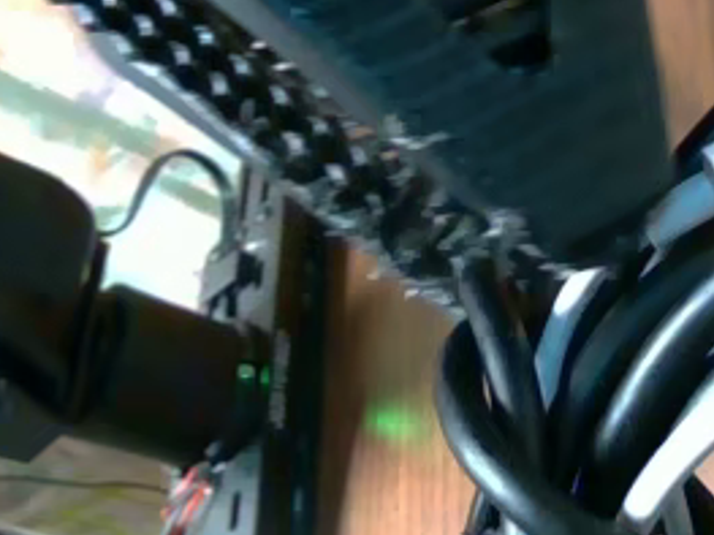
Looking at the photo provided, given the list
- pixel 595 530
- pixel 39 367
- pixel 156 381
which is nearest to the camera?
pixel 595 530

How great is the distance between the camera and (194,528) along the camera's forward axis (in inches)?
14.45

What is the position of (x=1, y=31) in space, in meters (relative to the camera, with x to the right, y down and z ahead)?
(-0.347, -0.236, 0.985)

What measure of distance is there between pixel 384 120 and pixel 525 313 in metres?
0.022

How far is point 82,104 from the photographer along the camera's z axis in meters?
1.054

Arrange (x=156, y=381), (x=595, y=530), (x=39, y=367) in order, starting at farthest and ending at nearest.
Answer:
(x=156, y=381) → (x=39, y=367) → (x=595, y=530)

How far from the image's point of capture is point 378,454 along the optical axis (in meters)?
0.337

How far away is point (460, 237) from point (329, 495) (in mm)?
291

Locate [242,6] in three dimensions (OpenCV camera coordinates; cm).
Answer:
(-0.8, -2.0, 7.0)

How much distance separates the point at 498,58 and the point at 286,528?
0.297 meters

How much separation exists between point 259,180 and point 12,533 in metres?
1.193

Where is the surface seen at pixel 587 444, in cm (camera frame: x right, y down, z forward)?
(2.1, 1.6, 7.7)

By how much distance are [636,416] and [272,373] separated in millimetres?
304

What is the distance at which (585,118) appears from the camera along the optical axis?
0.235ft

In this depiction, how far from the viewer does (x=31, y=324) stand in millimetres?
322

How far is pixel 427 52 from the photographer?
0.229ft

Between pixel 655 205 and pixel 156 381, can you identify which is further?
pixel 156 381

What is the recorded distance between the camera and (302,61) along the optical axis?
0.236 feet

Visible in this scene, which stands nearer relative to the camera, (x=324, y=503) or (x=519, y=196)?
(x=519, y=196)

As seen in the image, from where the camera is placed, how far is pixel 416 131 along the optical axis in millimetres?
70

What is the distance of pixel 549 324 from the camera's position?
0.263ft

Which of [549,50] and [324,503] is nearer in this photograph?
[549,50]
